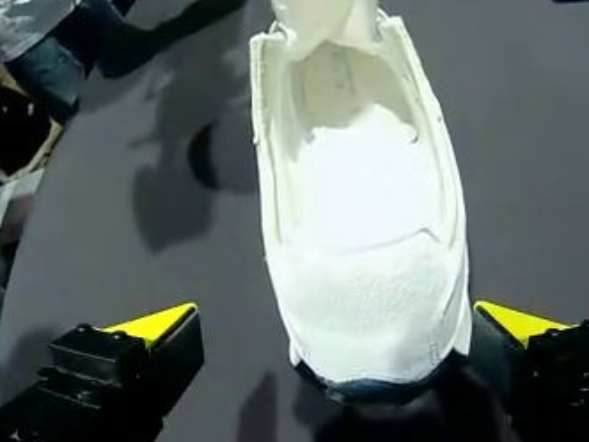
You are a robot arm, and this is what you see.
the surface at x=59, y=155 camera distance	15.0 in.
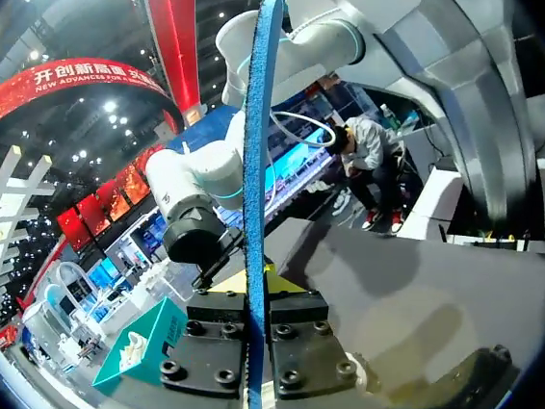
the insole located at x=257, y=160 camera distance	2.9 in.
